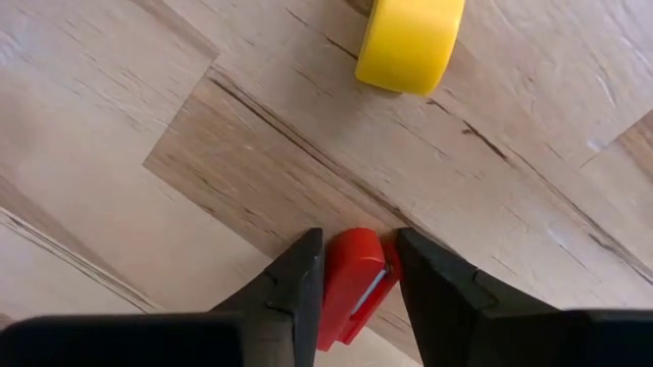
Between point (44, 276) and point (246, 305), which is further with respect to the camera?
point (44, 276)

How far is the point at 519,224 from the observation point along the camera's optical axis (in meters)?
0.111

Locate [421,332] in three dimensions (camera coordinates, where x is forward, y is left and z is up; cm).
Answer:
(8.4, -2.3, -3.8)

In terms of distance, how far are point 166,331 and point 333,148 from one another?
0.072 meters

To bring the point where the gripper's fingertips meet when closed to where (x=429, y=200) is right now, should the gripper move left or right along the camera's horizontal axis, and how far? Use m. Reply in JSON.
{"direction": "right", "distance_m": 0.021}

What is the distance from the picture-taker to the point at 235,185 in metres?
0.106

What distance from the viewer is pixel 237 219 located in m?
0.110

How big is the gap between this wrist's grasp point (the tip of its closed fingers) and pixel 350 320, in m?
0.027

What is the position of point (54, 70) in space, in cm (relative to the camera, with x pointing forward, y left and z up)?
(9.3, 7.9, 3.3)

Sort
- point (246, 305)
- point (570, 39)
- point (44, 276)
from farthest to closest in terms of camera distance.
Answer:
point (44, 276) → point (570, 39) → point (246, 305)

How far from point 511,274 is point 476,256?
16mm

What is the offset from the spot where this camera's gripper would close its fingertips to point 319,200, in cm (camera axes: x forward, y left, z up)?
(-0.2, 1.4, 1.4)

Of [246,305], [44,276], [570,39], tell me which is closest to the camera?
[246,305]

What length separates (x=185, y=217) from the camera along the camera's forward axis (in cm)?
11.0

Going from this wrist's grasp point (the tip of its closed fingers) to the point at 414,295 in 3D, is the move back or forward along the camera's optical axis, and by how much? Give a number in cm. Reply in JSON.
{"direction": "back", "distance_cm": 2.1}

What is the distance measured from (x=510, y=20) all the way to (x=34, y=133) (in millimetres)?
141

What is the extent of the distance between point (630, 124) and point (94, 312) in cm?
19.3

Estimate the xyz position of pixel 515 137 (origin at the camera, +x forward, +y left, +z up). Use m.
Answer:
(0.099, -0.055, 0.014)

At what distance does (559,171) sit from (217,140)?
0.106 m

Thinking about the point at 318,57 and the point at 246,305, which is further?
the point at 318,57

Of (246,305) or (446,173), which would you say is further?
(446,173)

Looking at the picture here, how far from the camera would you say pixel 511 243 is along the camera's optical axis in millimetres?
114

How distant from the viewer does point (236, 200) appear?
10.8 cm

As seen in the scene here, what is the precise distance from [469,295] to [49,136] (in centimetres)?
12.4

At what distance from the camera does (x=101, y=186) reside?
106 mm

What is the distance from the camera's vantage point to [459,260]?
0.081m

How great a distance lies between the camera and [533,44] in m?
0.089
